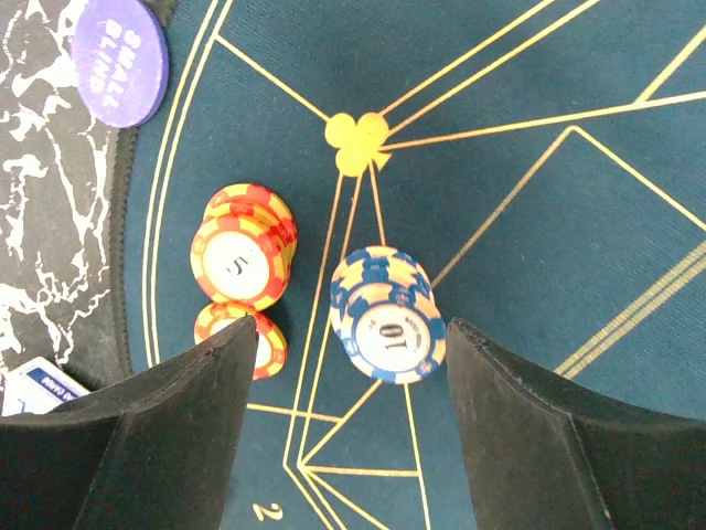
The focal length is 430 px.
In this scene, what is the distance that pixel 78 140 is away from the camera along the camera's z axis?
18.7cm

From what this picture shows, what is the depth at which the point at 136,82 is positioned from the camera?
0.160 metres

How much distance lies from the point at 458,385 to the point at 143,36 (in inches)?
6.38

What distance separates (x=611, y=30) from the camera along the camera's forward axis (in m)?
0.125

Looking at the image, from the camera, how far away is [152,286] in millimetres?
198

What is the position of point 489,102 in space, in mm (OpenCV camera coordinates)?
(44, -54, 140)

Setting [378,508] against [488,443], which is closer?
[488,443]

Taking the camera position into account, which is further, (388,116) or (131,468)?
(388,116)

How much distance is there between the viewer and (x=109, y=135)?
182mm

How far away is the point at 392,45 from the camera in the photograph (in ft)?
0.462

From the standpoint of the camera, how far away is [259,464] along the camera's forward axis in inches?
8.73

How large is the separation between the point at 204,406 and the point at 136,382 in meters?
0.017

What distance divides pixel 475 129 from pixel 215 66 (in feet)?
0.315

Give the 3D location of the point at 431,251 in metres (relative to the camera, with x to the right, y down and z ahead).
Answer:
(0.029, -0.007, 0.161)

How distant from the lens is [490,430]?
0.100 m

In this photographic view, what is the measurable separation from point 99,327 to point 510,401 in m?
0.212

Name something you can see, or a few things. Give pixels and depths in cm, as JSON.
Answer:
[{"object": "round dark-blue mat", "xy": [530, 101], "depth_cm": 13.7}, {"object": "single orange chip", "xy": [268, 346], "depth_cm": 18.0}]

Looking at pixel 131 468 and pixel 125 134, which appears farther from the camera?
pixel 125 134
